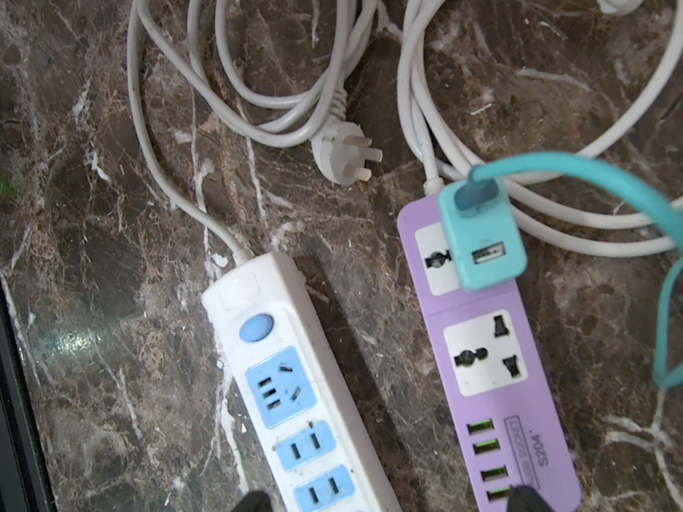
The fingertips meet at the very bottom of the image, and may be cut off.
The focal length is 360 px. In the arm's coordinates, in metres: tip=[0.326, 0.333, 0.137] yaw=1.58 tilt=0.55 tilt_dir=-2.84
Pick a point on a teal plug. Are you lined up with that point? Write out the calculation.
Teal plug: pixel (484, 243)
Going straight down, the gripper lands at: (423, 404)
Error right in the image ~ 0.031 m
Error up in the image ~ 0.073 m
Image right, in the arm's axes = (cos(yaw), sin(yaw)) = (cos(1.58), sin(1.58)) = (-0.009, 1.000)
Image up, in the arm's axes = (-sin(yaw), cos(yaw)) = (-1.000, -0.009)
Move = error right * image right + error up * image up = 0.031 * (-0.009, 1.000) + 0.073 * (-1.000, -0.009) = (-0.073, 0.030) m
New position = tip + move = (0.326, 0.333) + (-0.073, 0.030) = (0.253, 0.363) m
Distance to move = sqrt((-0.073)**2 + 0.030**2) = 0.079 m
Lined up (within 0.02 m)? 0.079 >= 0.02, so no
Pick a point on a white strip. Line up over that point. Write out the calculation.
White strip: pixel (265, 293)
Going straight down, the gripper lands at: (423, 404)
Error right in the image ~ -0.085 m
Error up in the image ~ 0.061 m
Image right, in the arm's axes = (cos(yaw), sin(yaw)) = (cos(1.58), sin(1.58)) = (-0.009, 1.000)
Image up, in the arm's axes = (-sin(yaw), cos(yaw)) = (-1.000, -0.009)
Move = error right * image right + error up * image up = -0.085 * (-0.009, 1.000) + 0.061 * (-1.000, -0.009) = (-0.060, -0.086) m
New position = tip + move = (0.326, 0.333) + (-0.060, -0.086) = (0.266, 0.247) m
Distance to move = sqrt((-0.060)**2 + (-0.086)**2) = 0.105 m
Lined up before the move (within 0.02 m)? 0.105 >= 0.02, so no
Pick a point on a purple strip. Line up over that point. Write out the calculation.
Purple strip: pixel (545, 429)
Going straight down, the gripper lands at: (423, 404)
Error right in the image ~ 0.061 m
Error up in the image ~ -0.003 m
Image right, in the arm's axes = (cos(yaw), sin(yaw)) = (cos(1.58), sin(1.58)) = (-0.009, 1.000)
Image up, in the arm's axes = (-sin(yaw), cos(yaw)) = (-1.000, -0.009)
Move = error right * image right + error up * image up = 0.061 * (-0.009, 1.000) + (-0.003) * (-1.000, -0.009) = (0.002, 0.061) m
New position = tip + move = (0.326, 0.333) + (0.002, 0.061) = (0.328, 0.394) m
Distance to move = sqrt(0.002**2 + 0.061**2) = 0.061 m
Lined up before the move (within 0.02 m)? 0.061 >= 0.02, so no
